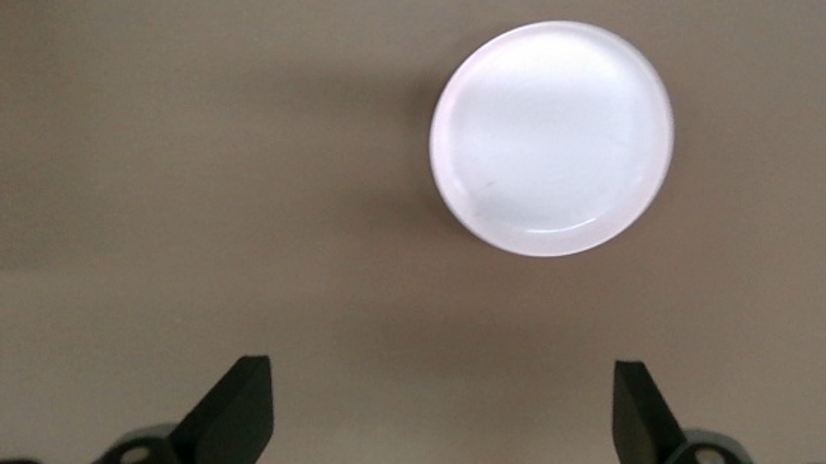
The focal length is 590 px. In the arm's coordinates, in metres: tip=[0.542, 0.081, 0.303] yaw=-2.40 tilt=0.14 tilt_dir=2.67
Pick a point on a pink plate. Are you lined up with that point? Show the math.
Pink plate: pixel (549, 140)
Where the gripper would land: (449, 146)
Gap right in the image: about 0.079 m
Gap up in the image: about 0.001 m
Image right, in the arm's axes = (cos(yaw), sin(yaw)) = (cos(-2.40), sin(-2.40)) = (-0.737, -0.675)
Image up, in the arm's axes = (-sin(yaw), cos(yaw)) = (0.675, -0.737)
Move = gap right * image right + gap up * image up = 0.079 * (-0.737, -0.675) + 0.001 * (0.675, -0.737) = (-0.058, -0.054) m
New position = tip + move = (0.542, 0.081) + (-0.058, -0.054) = (0.484, 0.027) m
Distance to move = sqrt((-0.058)^2 + (-0.054)^2) = 0.079 m
Lined up (within 0.02 m)? 0.079 >= 0.02, so no
